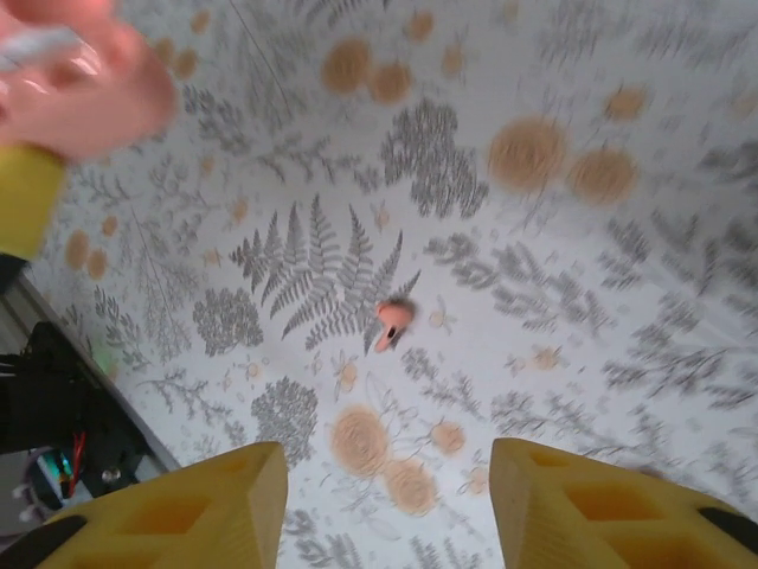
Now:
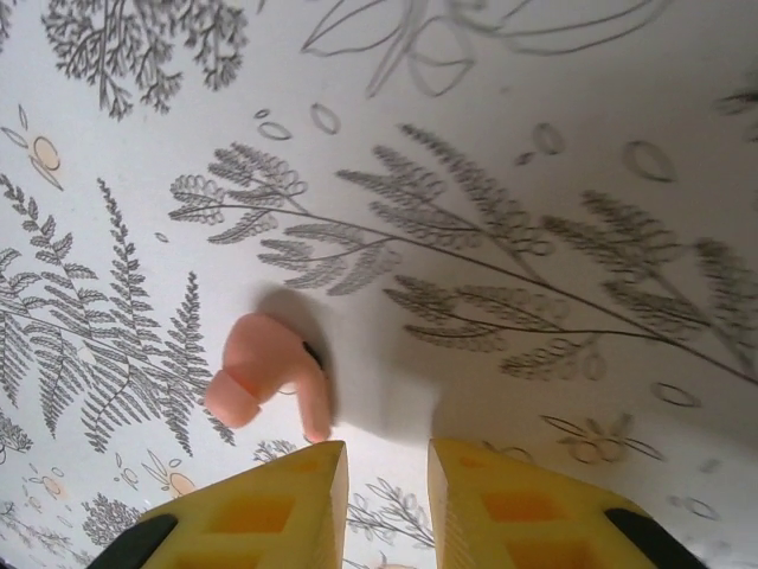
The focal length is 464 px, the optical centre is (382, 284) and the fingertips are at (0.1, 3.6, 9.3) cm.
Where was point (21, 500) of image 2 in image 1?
[217, 380]
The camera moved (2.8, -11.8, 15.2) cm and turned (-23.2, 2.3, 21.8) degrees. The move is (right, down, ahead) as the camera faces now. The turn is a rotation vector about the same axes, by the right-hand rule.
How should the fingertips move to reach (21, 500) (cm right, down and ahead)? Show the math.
In image 1: (217, 380)
Lens distortion: small
Without the rotation = (217, 380) rotated by (23.2, -2.3, -21.8) degrees = (212, 252)
Shift in y = 252 − 500 = -248 px
Pixels from centre = 252 − 284 = -32 px
Depth = (focal length × move down − pixels from centre × move ahead) / shift = (464 × (-11.8) − (-32) × 15.2) / (-248) = (-5475.2 − (-486.4)) / (-248) = -4988.8 / (-248) = 20.1 cm
Right of the camera ≈ -15.8 cm
Down from the camera ≈ 9.5 cm
From the fingertips = (right, down, depth) − fingertips = (-15.8, 9.5, 20.1) − (0.1, 3.6, 9.3) = (-15.9, 5.9, 10.8) cm
Between the fingers? no
